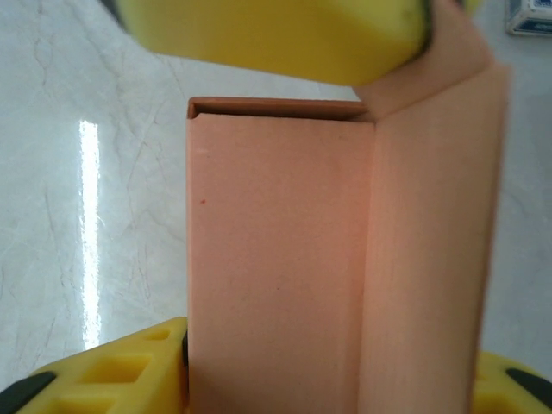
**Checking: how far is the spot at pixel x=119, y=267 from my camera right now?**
198 millimetres

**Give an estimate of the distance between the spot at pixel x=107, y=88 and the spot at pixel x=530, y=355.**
302 millimetres

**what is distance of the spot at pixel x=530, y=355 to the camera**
195 millimetres

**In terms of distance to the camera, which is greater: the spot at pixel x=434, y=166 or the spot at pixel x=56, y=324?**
the spot at pixel x=56, y=324

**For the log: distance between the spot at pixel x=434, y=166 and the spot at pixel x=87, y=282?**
205 millimetres

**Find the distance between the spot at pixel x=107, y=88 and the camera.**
213 millimetres

